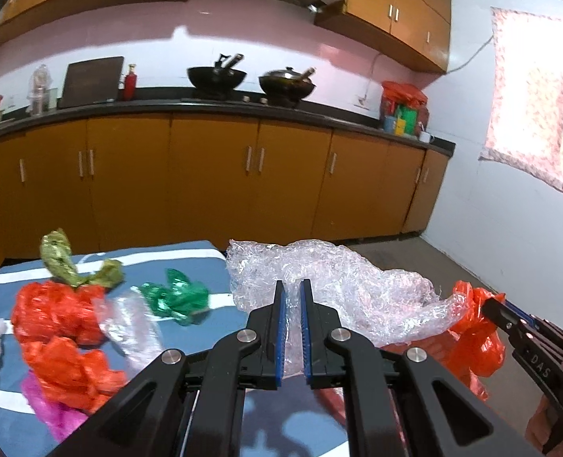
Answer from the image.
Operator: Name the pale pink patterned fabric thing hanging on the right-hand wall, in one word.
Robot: curtain
Operator: I'm trying to tell which is farther from the camera, pixel (449, 335) or pixel (246, 90). Tell me briefly.
Robot: Pixel (246, 90).
Operator: What distance separates pixel (419, 167) from the camera? Tell me briefly.
Robot: Roughly 1.43 m.
Operator: From the camera, how far is the blue-and-white striped desk seen at (176, 257)? Tell me briefly.
Robot: About 0.41 m.
Operator: What distance separates pixel (482, 203) from the camera? Tell me briefly.
Robot: Somewhere near 1.31 m.
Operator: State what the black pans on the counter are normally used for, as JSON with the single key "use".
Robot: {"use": "cooking food"}
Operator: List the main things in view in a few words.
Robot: plastic bags, striped table, cupboards, black pans, gripper
